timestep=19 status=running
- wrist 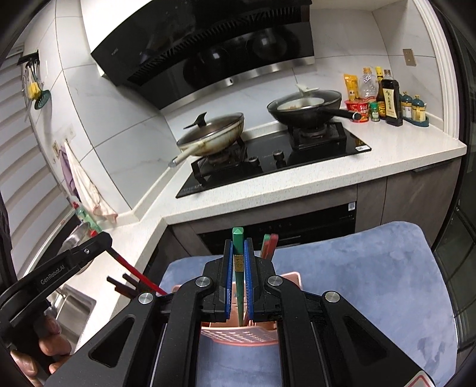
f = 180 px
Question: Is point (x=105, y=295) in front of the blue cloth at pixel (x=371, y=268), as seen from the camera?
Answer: No.

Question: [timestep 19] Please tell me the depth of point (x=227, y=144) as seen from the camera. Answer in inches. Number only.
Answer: 28.0

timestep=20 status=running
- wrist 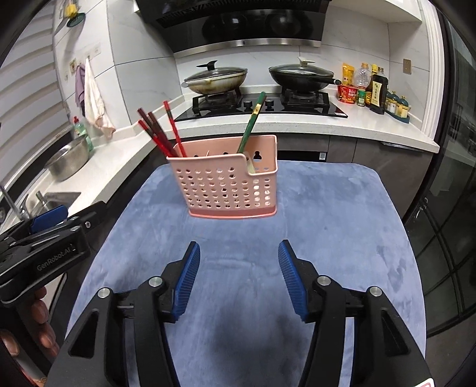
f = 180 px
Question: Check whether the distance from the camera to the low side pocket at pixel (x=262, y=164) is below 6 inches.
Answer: No.

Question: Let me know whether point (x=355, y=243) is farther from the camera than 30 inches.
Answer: No.

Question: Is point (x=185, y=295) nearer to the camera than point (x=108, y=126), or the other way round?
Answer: point (x=185, y=295)

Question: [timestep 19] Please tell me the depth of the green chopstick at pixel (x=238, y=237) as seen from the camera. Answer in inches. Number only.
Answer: 4.8

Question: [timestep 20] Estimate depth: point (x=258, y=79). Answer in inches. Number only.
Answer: 38.1

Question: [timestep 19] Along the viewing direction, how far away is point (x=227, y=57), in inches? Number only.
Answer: 26.0

